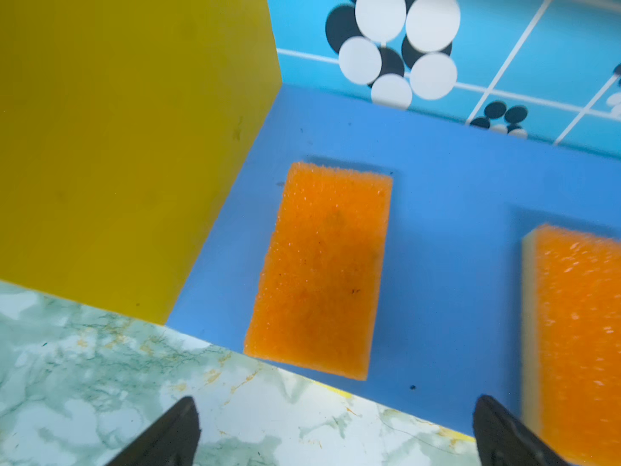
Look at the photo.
1. Estimate the orange rectangular foam sponge near [320, 282]'s real width, not how big it looks in the image. Give it in cm.
6.7 cm
